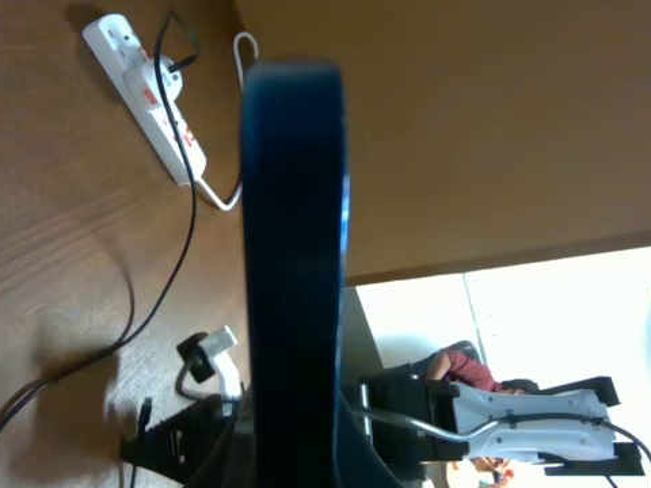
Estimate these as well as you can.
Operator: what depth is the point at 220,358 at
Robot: Roughly 40.4 cm.
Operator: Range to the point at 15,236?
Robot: Roughly 33.8 cm.
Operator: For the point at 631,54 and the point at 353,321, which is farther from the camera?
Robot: The point at 353,321.
